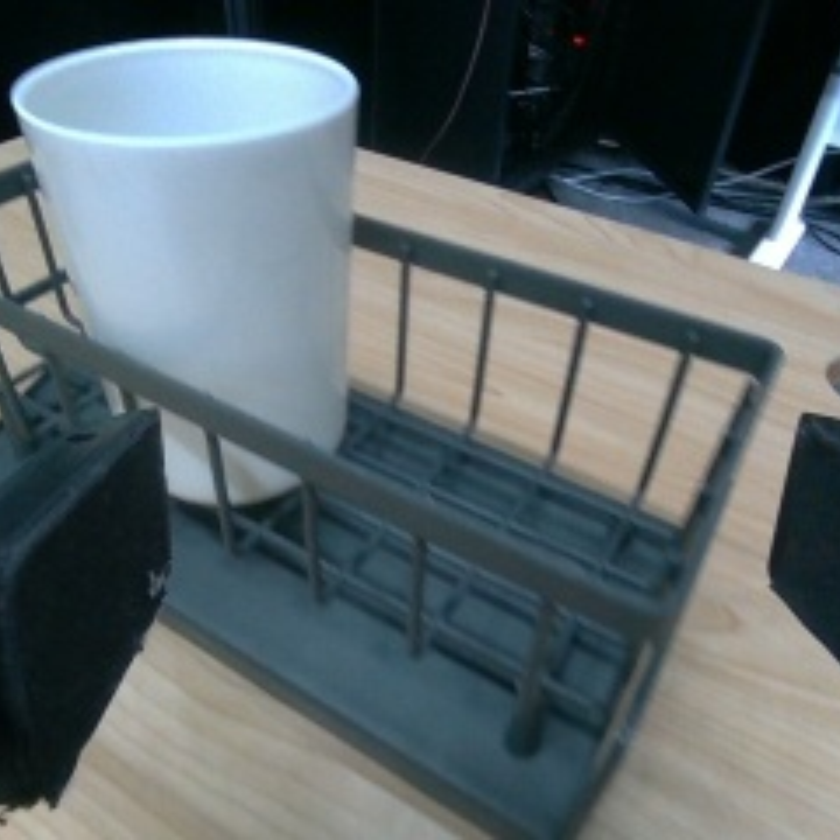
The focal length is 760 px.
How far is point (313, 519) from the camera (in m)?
0.166
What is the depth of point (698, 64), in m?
1.574
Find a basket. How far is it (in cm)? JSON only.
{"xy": [418, 603], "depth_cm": 16.4}
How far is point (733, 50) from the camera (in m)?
1.439
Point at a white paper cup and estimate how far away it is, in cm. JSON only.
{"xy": [155, 166], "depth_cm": 14.2}
